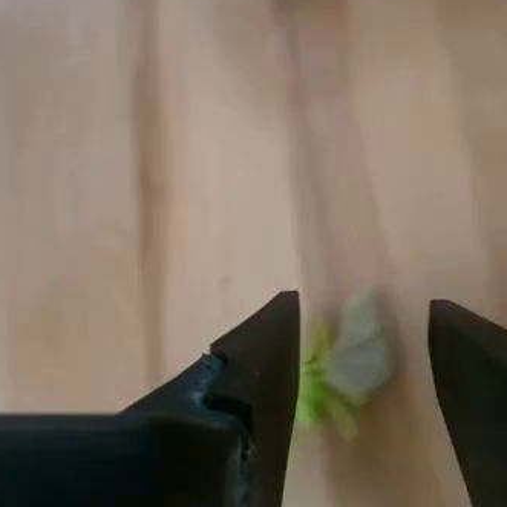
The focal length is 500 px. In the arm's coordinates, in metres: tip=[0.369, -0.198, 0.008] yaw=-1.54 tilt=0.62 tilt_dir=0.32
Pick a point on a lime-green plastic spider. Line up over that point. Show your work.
Lime-green plastic spider: at (314, 392)
Going straight down, the gripper lands at: (363, 324)
Offset right in the picture ~ -0.011 m
Offset up in the picture ~ -0.015 m
Picture right, in the arm's axes = (cos(yaw), sin(yaw)) = (cos(-1.54), sin(-1.54)) = (0.031, -1.000)
Picture up, in the arm's axes = (-sin(yaw), cos(yaw)) = (1.000, 0.031)
Move = offset right * picture right + offset up * picture up = -0.011 * (0.031, -1.000) + (-0.015) * (1.000, 0.031) = (-0.015, 0.011) m
Goal = tip + move = (0.369, -0.198) + (-0.015, 0.011) = (0.354, -0.187) m
Length of the move = sqrt((-0.015)**2 + 0.011**2) = 0.019 m
Lined up before moving (within 0.02 m)? 0.019 < 0.02, so yes
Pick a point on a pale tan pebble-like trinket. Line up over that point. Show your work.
Pale tan pebble-like trinket: at (360, 357)
Going straight down, the gripper lands at: (363, 324)
Offset right in the picture ~ -0.001 m
Offset up in the picture ~ -0.007 m
Picture right, in the arm's axes = (cos(yaw), sin(yaw)) = (cos(-1.54), sin(-1.54)) = (0.031, -1.000)
Picture up, in the arm's axes = (-sin(yaw), cos(yaw)) = (1.000, 0.031)
Move = offset right * picture right + offset up * picture up = -0.001 * (0.031, -1.000) + (-0.007) * (1.000, 0.031) = (-0.007, 0.001) m
Goal = tip + move = (0.369, -0.198) + (-0.007, 0.001) = (0.362, -0.197) m
Length of the move = sqrt((-0.007)**2 + 0.001**2) = 0.007 m
Lined up before moving (within 0.02 m)? 0.007 < 0.02, so yes
